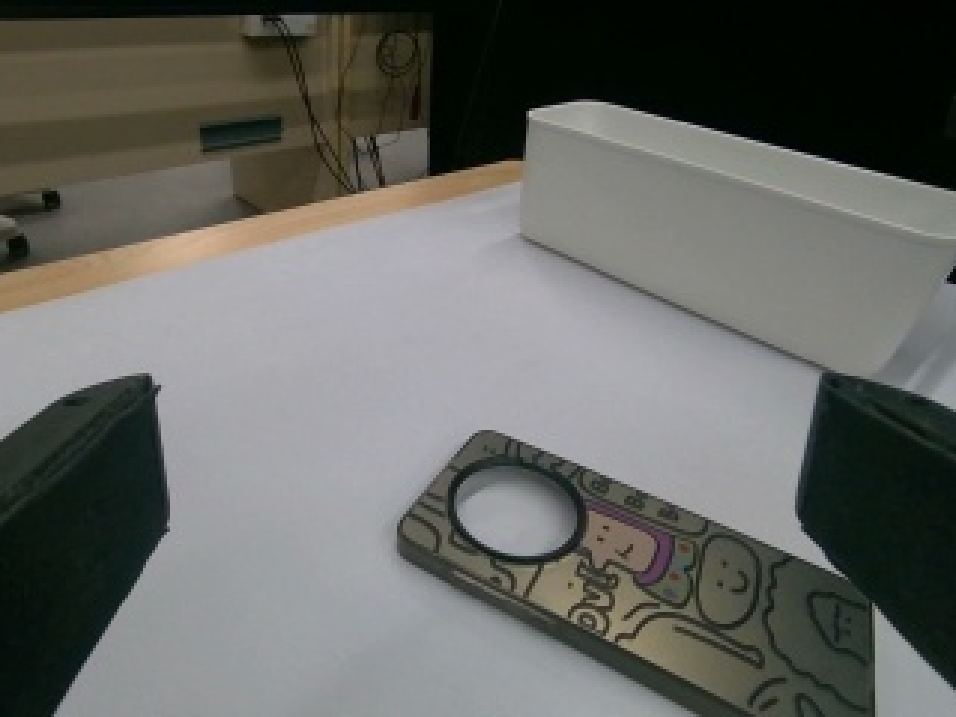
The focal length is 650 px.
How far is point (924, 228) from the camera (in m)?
0.387
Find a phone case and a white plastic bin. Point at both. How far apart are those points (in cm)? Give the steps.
Phone case: at (718, 619), depth ≈ 22.1 cm
White plastic bin: at (796, 246), depth ≈ 36.1 cm
Offset across the image ≈ 18.8 cm
Depth offset = 36.1 − 22.1 = 14.0 cm
Straight-line distance = √(offset across the image² + depth offset²) = √(18.8² + 14.0²) = 23.4 cm
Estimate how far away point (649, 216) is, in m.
0.419
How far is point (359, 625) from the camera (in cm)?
22.2
